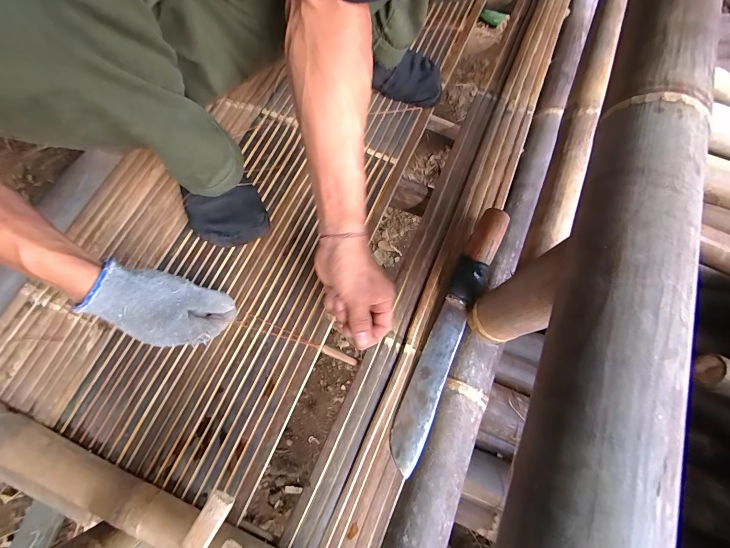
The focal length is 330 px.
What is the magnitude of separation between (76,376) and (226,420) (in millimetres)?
198

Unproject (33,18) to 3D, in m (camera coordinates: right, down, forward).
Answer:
(-0.144, -0.111, 0.145)

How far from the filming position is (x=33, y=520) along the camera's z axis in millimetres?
577

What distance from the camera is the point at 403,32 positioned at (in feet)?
1.352

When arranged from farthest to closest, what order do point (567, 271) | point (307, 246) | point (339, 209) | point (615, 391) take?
point (307, 246)
point (339, 209)
point (567, 271)
point (615, 391)

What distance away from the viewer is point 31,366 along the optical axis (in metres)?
0.420

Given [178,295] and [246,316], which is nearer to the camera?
[178,295]

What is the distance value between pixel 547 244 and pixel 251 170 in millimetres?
419

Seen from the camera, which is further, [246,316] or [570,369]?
[246,316]

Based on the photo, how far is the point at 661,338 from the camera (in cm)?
17.8

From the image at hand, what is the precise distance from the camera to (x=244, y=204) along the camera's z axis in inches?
18.03

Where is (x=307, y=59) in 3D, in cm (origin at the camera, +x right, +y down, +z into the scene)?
(-5.3, -19.8, 30.8)

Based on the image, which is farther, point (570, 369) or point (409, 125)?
point (409, 125)

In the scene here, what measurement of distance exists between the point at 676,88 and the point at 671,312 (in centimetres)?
16.8

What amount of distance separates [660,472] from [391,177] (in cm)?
44.9

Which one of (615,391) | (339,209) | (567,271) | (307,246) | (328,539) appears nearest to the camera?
(615,391)

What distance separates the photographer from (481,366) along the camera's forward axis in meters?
0.415

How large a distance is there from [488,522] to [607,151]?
582 mm

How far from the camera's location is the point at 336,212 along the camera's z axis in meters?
0.332

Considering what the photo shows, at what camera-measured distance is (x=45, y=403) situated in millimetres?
406

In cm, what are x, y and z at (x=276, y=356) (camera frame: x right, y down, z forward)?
(-11.3, 10.5, 42.4)

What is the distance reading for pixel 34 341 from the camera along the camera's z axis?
16.91 inches

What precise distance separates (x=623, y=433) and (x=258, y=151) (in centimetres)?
53.6
